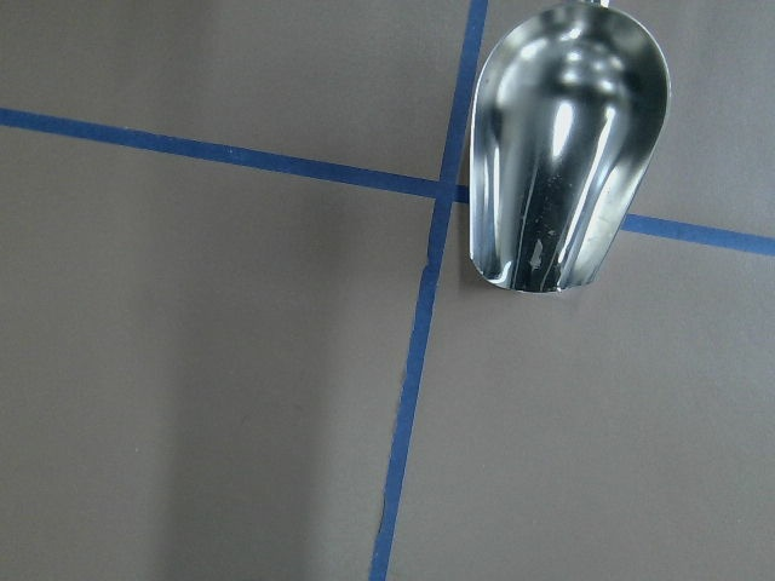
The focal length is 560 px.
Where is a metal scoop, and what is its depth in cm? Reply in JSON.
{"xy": [574, 85], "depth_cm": 29.1}
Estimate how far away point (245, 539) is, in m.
0.33
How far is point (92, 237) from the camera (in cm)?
32.5
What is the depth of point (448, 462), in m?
0.33
